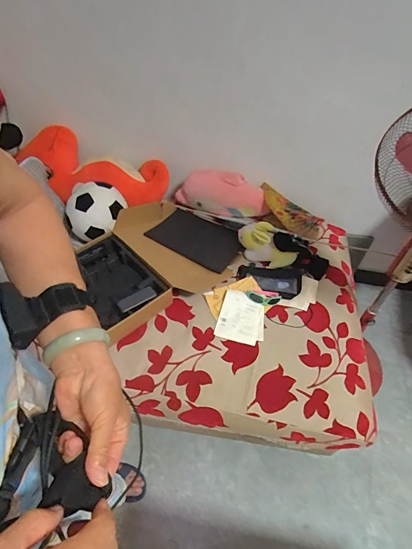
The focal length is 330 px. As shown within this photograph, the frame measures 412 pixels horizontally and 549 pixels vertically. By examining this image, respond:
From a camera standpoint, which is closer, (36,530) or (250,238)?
(36,530)

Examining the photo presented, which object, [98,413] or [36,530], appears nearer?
[36,530]

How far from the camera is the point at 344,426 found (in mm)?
955

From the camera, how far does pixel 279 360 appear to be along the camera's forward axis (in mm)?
1039

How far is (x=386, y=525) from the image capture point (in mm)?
1149

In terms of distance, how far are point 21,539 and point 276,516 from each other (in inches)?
45.68

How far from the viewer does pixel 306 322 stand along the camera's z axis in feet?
3.715

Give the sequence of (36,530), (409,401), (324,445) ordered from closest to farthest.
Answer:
(36,530) → (324,445) → (409,401)

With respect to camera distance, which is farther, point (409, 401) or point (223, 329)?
point (409, 401)

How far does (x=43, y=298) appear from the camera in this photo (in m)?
0.360

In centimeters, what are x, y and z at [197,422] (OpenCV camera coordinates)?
(-2.6, 44.5, 100.1)

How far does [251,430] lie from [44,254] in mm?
853

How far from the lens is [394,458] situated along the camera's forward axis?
49.93 inches

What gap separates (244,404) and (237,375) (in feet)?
0.278

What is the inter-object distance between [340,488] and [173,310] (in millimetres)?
891

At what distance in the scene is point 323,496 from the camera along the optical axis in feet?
3.896

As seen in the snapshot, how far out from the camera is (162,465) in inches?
47.98

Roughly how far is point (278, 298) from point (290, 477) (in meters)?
0.660

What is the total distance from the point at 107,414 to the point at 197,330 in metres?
0.770

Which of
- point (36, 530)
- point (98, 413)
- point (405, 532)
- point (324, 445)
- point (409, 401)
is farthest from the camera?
point (409, 401)

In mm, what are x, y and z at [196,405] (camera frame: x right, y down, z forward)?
(-28, 383, 972)

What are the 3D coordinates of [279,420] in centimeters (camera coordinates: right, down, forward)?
(21.2, 42.0, 95.6)

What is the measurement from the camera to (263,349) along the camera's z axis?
1.054m
